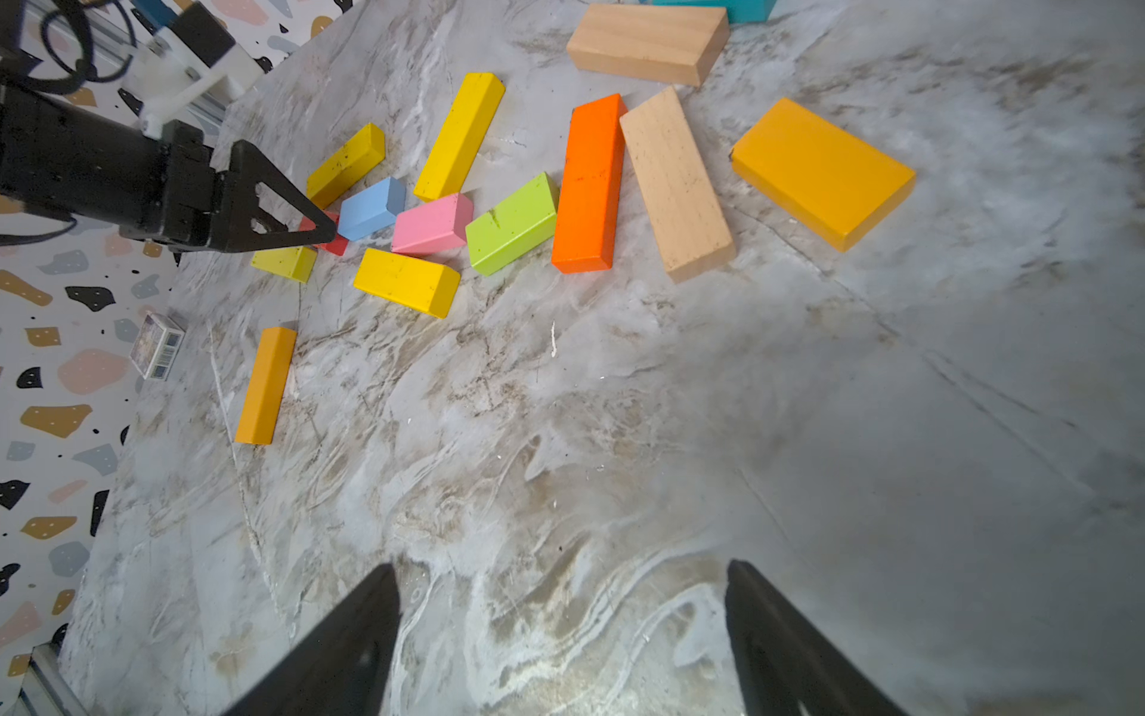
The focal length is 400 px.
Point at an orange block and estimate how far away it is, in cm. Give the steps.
Pixel: (594, 155)
Edge pixels: (580, 272), (599, 99)
Size in pixels = sqrt((599 - 580)^2 + (272 - 99)^2) = 174 px
Actual size ≈ 9.0 cm
Depth = focal length * actual size / size in pixels = 400 * 9.0 / 174 = 20.7 cm
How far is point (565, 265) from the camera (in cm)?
20.9
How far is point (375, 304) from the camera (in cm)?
30.0
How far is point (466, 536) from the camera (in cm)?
21.2
